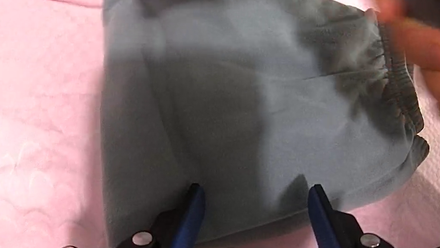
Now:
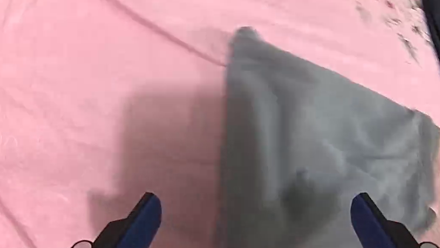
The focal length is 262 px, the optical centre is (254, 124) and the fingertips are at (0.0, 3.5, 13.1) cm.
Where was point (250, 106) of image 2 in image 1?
[123, 41]
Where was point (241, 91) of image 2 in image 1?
[115, 29]
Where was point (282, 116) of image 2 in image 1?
[167, 44]
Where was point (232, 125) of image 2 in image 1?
[108, 72]
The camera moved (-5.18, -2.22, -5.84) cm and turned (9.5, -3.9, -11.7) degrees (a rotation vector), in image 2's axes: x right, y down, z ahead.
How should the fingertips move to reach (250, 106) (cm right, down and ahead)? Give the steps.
Match in image 1: (123, 41)
Lens distortion: too large to triangulate
Estimated depth ≈ 19.8 cm
Right of the camera = (x − centre x) × depth ÷ focal length = (250 − 254) × 19.8 ÷ 262 = -0.3 cm
Down from the camera = (y − centre y) × depth ÷ focal length = (106 − 124) × 19.8 ÷ 262 = -1.4 cm
Offset = (right, down, depth) − fingertips = (-0.3, -1.4, 19.8) − (0.0, 3.5, 13.1) = (-0.3, -4.9, 6.7) cm
Between the fingers? no
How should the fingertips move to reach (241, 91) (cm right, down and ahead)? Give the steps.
Match in image 1: (115, 29)
Lens distortion: too large to triangulate
Estimated depth ≈ 20.6 cm
Right of the camera = (x − centre x) × depth ÷ focal length = (241 − 254) × 20.6 ÷ 262 = -1.0 cm
Down from the camera = (y − centre y) × depth ÷ focal length = (91 − 124) × 20.6 ÷ 262 = -2.6 cm
Offset = (right, down, depth) − fingertips = (-1.0, -2.6, 20.6) − (0.0, 3.5, 13.1) = (-1.0, -6.1, 7.5) cm
Between the fingers? no
